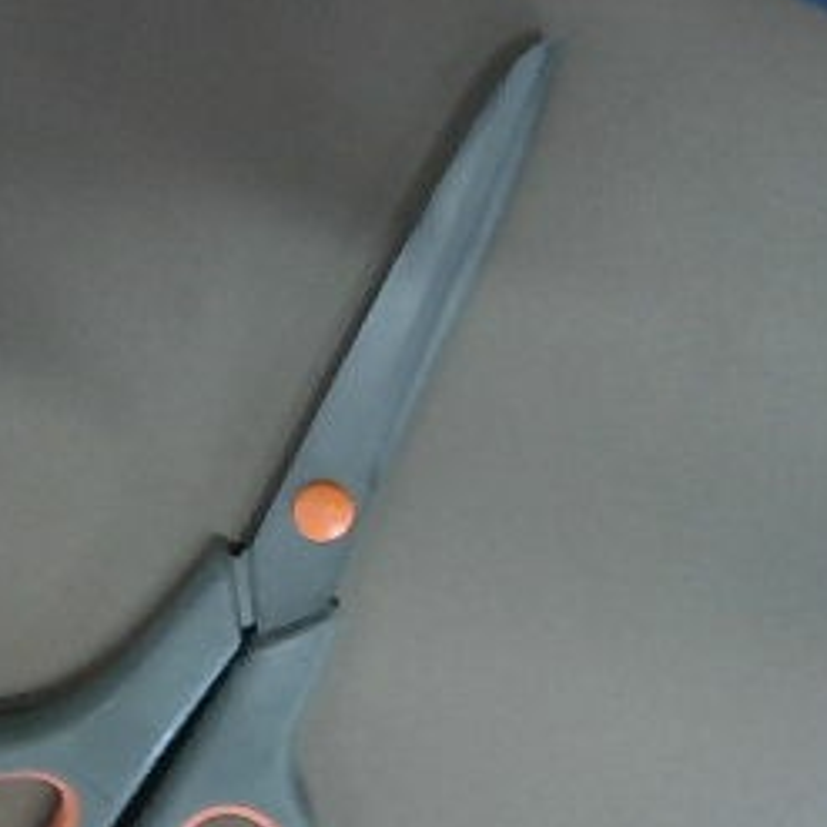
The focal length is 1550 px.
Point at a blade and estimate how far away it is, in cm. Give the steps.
Position in the image: (380, 380)
Edges: (263, 631), (522, 53)
Size in the image = √((522 - 263)² + (631 - 53)²) = 633 px
True size ≈ 10.2 cm
Distance from the camera = focal length × true size / size in the image = 1550 × 10.2 / 633 = 25.0 cm
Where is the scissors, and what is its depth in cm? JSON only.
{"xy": [169, 741], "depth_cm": 25.7}
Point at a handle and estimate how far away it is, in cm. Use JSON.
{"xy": [229, 771], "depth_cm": 26.0}
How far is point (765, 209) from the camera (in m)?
0.246
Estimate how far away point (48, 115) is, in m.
0.226
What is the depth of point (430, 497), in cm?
25.7
